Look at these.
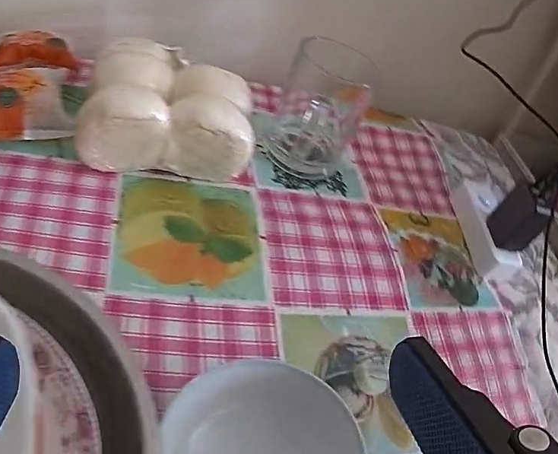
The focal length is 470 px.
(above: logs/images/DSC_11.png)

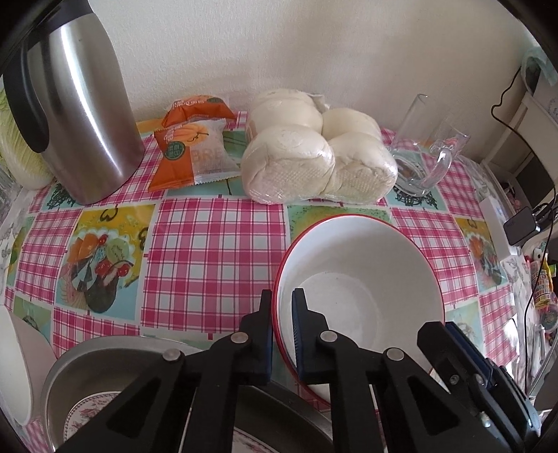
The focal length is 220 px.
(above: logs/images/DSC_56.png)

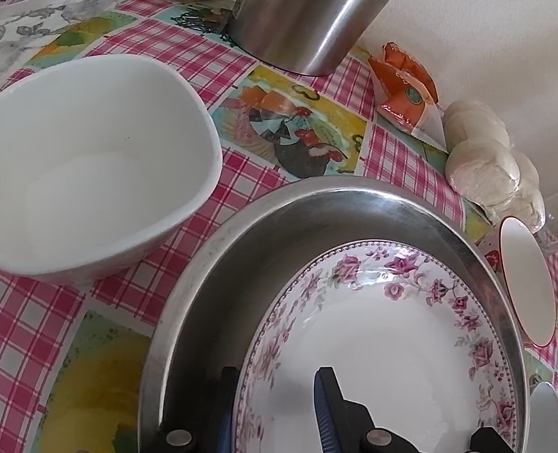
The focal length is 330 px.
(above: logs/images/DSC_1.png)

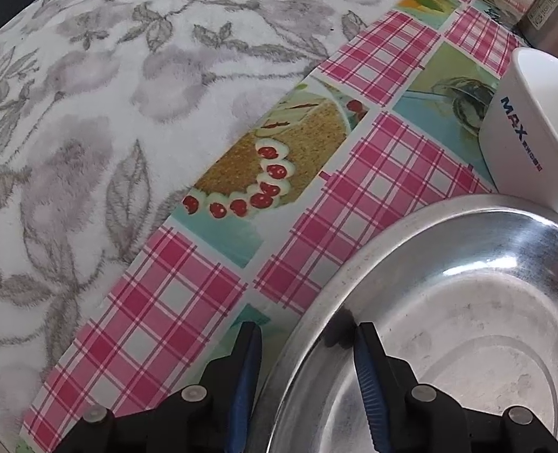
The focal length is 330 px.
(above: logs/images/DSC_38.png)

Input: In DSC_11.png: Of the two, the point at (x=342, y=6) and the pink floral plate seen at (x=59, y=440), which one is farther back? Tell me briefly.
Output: I'd go with the point at (x=342, y=6).
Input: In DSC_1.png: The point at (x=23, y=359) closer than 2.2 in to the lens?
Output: no
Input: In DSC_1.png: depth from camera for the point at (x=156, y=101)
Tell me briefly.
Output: It's about 5.8 in away.
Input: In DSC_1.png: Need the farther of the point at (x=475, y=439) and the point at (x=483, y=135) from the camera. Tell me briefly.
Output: The point at (x=483, y=135) is further.
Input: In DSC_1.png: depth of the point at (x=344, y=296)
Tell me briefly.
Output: That's 6.0 in.
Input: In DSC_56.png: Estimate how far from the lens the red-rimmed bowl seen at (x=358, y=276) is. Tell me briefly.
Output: Around 6.2 in.
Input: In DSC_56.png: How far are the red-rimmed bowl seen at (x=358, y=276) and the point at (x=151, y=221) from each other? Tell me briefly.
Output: About 7.6 in.
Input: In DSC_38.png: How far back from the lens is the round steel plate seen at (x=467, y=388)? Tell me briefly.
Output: Somewhere near 4.7 in.
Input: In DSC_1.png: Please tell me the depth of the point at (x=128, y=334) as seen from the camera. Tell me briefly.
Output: Depth: 5.5 in.
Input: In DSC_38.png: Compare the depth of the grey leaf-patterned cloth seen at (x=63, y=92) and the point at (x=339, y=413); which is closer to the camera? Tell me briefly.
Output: Should be the point at (x=339, y=413).
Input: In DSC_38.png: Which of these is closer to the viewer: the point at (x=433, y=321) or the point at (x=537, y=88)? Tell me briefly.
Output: The point at (x=433, y=321) is closer.
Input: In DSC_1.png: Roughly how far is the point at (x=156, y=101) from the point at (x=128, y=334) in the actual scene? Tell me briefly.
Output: Approximately 4.5 in.
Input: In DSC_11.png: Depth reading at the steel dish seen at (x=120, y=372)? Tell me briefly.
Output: Looks like 8.6 in.
